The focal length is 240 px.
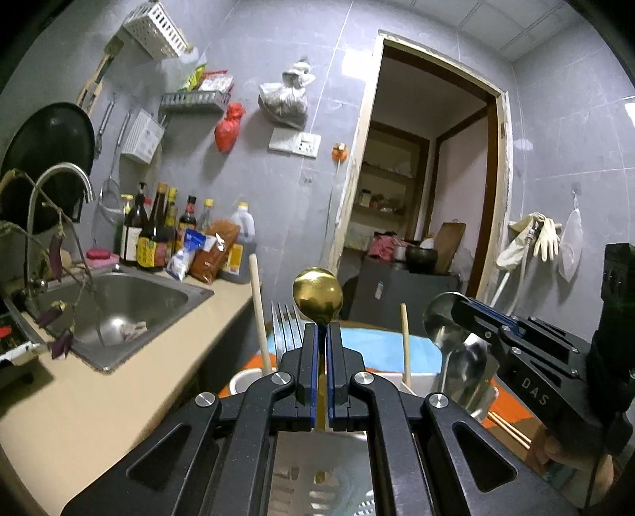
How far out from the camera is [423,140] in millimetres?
1965

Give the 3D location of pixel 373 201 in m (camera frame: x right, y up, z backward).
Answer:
(0.494, 0.602, -2.129)

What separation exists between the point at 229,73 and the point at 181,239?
70.5 centimetres

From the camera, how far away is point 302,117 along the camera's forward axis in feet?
2.381

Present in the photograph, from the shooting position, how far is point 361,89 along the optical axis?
0.756 meters

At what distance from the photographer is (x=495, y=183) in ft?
2.934

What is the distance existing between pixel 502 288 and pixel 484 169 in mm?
882

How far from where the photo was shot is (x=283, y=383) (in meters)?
0.078

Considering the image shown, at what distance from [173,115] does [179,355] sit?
0.937 m

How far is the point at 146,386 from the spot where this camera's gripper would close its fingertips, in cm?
24.1

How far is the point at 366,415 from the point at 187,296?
574 millimetres

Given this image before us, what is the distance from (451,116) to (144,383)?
7.882 feet

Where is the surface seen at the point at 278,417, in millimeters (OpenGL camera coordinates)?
(-13, -48, -67)

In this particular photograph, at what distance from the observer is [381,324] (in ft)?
4.171

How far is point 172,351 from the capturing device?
297mm

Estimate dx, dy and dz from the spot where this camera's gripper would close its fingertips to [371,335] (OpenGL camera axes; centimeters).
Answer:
(11.2, -11.0, -36.5)

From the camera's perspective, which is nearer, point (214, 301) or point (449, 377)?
point (449, 377)

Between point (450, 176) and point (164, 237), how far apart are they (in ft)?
6.309

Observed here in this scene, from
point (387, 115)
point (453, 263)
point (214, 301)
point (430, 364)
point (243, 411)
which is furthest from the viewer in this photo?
point (387, 115)

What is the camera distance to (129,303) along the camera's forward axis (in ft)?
1.742

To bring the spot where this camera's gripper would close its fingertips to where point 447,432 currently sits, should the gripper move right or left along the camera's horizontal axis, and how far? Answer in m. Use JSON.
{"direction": "right", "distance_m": 0.037}

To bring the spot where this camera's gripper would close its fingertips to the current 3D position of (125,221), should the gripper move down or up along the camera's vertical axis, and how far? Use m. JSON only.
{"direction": "up", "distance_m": 0.179}

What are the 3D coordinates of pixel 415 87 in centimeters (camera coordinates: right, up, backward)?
(78.7, 147.2, -146.2)

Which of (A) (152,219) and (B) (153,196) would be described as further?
(B) (153,196)

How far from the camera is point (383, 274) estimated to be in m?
1.337

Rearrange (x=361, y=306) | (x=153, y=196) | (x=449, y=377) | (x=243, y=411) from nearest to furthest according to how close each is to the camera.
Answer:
(x=243, y=411), (x=449, y=377), (x=153, y=196), (x=361, y=306)
